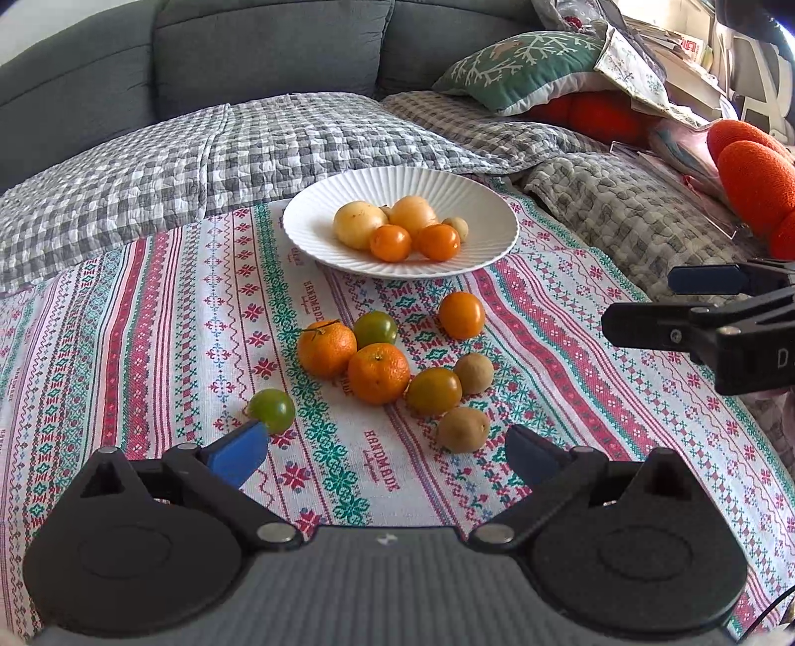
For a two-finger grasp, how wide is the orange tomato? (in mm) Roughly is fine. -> 34 millimetres.
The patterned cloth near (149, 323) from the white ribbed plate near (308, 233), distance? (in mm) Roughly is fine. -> 158 millimetres.
